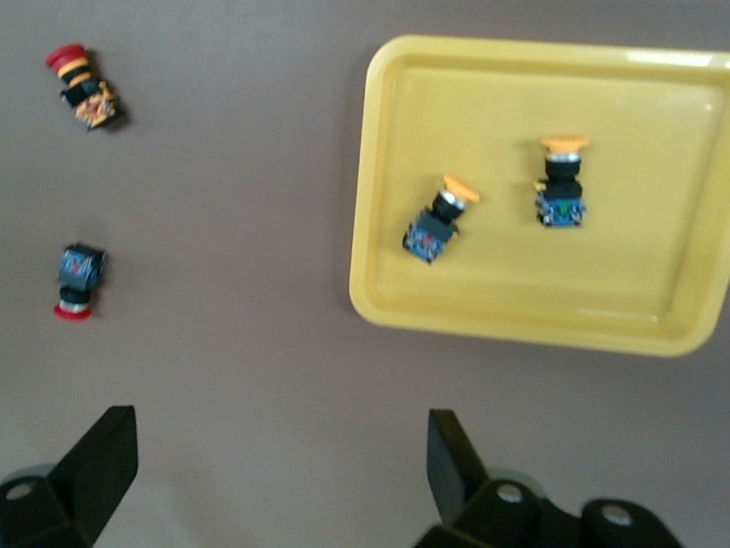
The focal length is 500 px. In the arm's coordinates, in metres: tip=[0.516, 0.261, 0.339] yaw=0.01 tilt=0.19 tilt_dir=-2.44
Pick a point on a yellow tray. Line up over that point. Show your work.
Yellow tray: pixel (633, 281)
Spot straight below the gripper: (355, 225)
Offset right in the image ~ 0.264 m
Offset up in the image ~ -0.057 m
Image right, in the arm's axes = (cos(yaw), sin(yaw)) = (cos(0.01), sin(0.01)) = (1.000, 0.010)
Image up, in the arm's axes = (-sin(yaw), cos(yaw)) = (-0.010, 1.000)
Move = offset right * image right + offset up * image up = 0.264 * (1.000, 0.010) + (-0.057) * (-0.010, 1.000) = (0.265, -0.054) m
Target = tip + move = (0.516, 0.261) + (0.265, -0.054) = (0.781, 0.207) m
Length of the move = sqrt(0.265**2 + (-0.054)**2) = 0.270 m
Lined up to begin with (within 0.02 m)? 0.270 >= 0.02, so no
